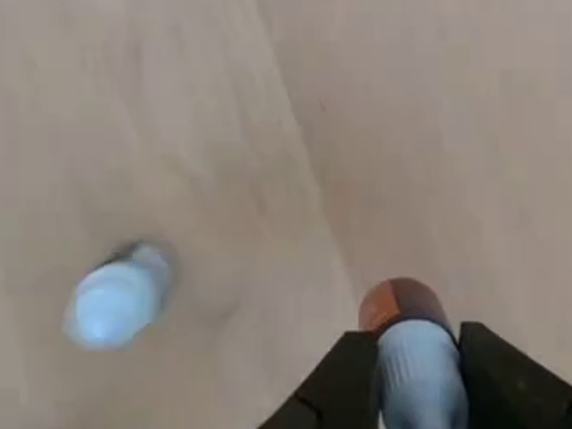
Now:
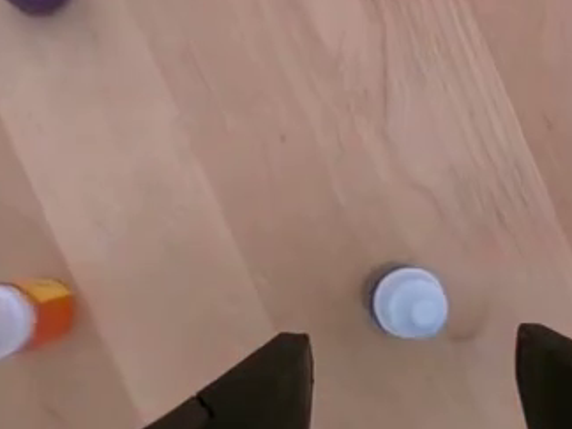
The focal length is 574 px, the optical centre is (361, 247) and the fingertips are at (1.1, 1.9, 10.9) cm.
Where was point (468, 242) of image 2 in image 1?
[223, 218]
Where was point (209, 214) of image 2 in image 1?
out of view
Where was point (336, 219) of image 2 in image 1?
[79, 189]
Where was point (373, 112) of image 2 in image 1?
[125, 74]
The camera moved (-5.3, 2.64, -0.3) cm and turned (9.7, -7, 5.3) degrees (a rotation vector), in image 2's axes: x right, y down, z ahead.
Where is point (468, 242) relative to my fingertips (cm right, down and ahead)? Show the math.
Match in image 1: (223, 218)
Lens distortion: small
Corrected for the turn = (223, 218) rotated by (-9.7, 7, -5.3) degrees = (297, 325)
Disparity in x = 297 − 468 = -171 px
Pixels from centre = 297 − 361 = -64 px
Depth = (focal length × move right − pixels from centre × move ahead) ÷ disparity = (574 × (-5.3) − (-64) × (-0.3)) ÷ (-171) = (-3042.2 − 19.2) ÷ (-171) = -3061.4 ÷ (-171) = 17.9 cm
Right of the camera = (x − centre x) × depth ÷ focal length = (468 − 361) × 17.9 ÷ 574 = 3.3 cm
Down from the camera = (y − centre y) × depth ÷ focal length = (242 − 247) × 17.9 ÷ 574 = -0.2 cm
From the fingertips = (right, down, depth) − fingertips = (3.3, -0.2, 17.9) − (1.1, 1.9, 10.9) = (2.2, -2.1, 7.0) cm
Between the fingers? no
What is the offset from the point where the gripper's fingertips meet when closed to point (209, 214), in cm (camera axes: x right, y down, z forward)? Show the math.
Match in image 1: out of view, so can't triangulate
Depth by eye ≈ 17.0 cm
Right of the camera = (x − centre x) × depth ÷ focal length = (209 − 361) × 17.0 ÷ 574 = -4.5 cm
Down from the camera = (y − centre y) × depth ÷ focal length = (214 − 247) × 17.0 ÷ 574 = -1.0 cm
From the fingertips = (right, down, depth) − fingertips = (-4.5, -1.0, 17.0) − (1.1, 1.9, 10.9) = (-5.6, -2.9, 6.1) cm
Between the fingers? no
